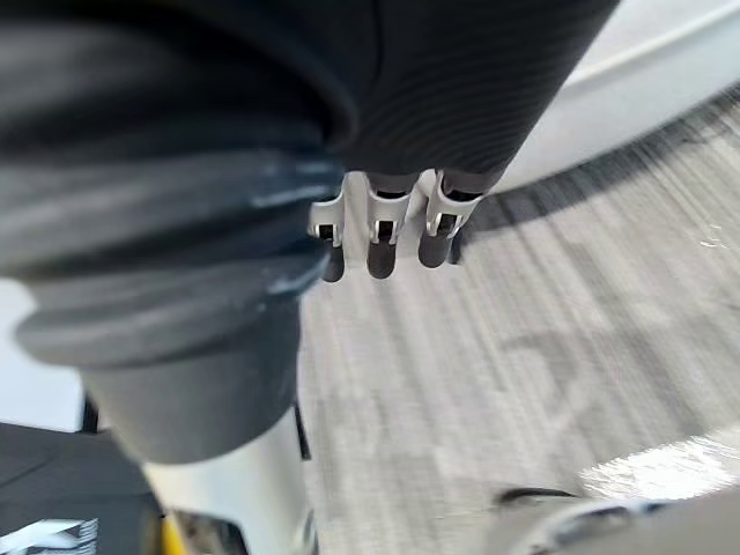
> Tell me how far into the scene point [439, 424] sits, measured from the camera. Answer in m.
0.553 m.
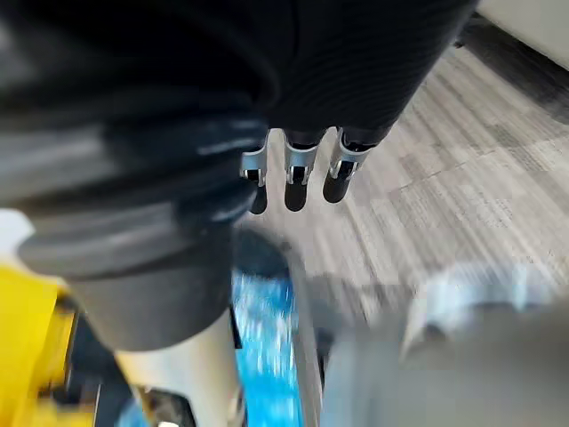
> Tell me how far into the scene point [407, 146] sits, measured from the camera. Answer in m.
0.669 m.
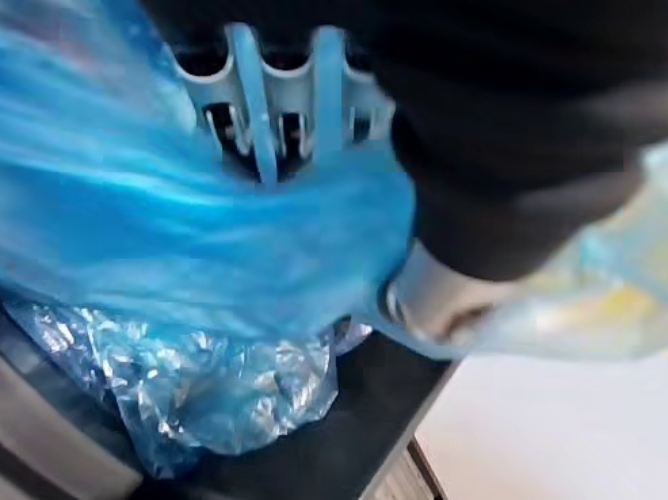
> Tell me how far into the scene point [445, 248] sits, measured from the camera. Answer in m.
0.080 m.
